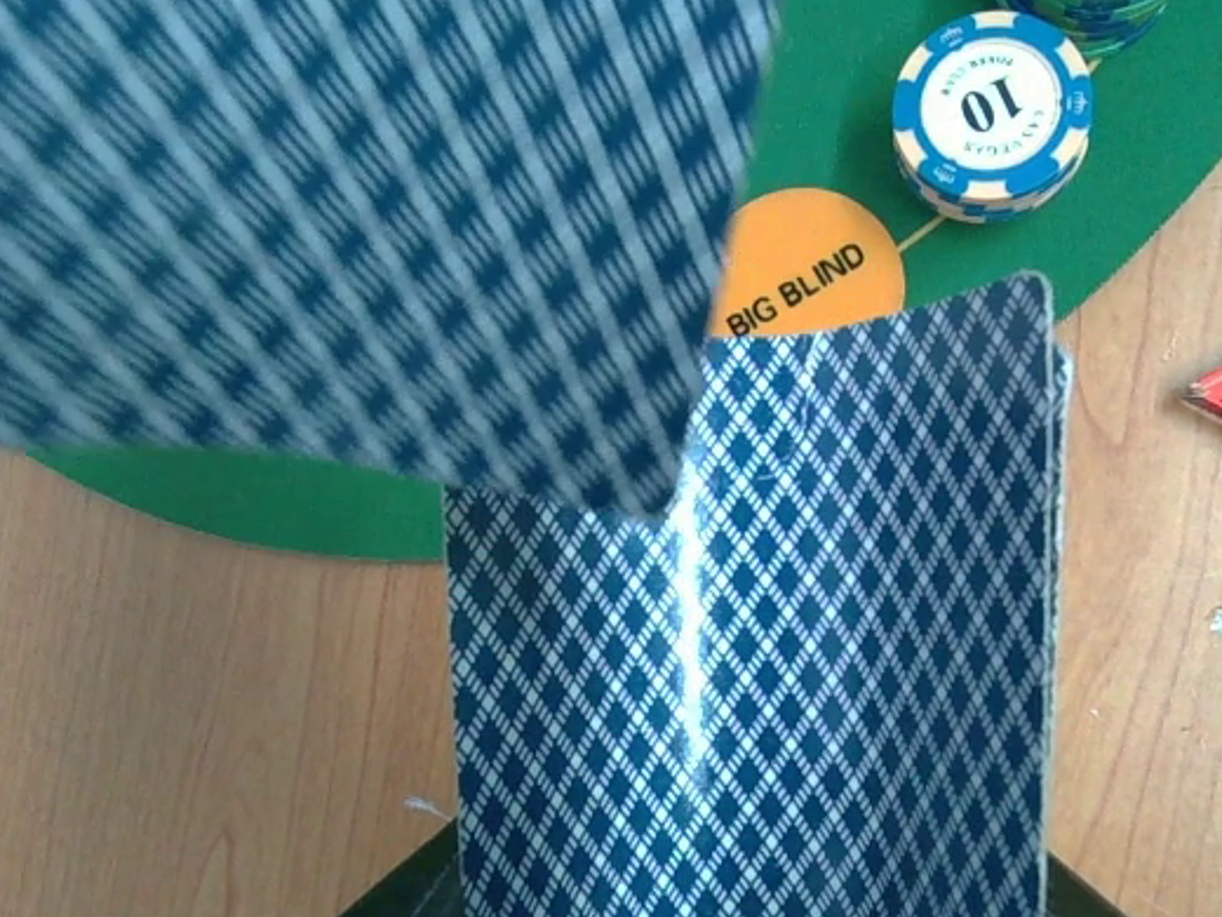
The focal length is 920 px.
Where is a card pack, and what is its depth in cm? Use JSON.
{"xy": [757, 741], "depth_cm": 7.9}
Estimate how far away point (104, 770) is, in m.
0.24
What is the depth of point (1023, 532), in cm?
6.8
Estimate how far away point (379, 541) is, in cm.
23.0
